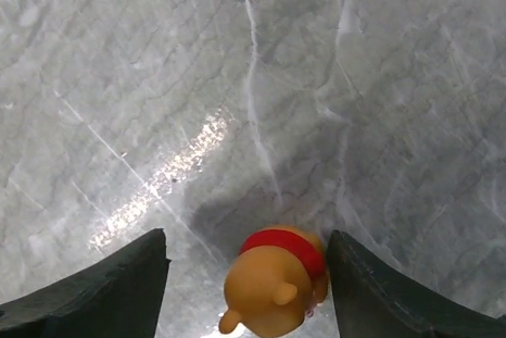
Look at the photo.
Find the left/right offset of the orange bear figurine relative to the tips of the gripper.
right: 0.9 cm
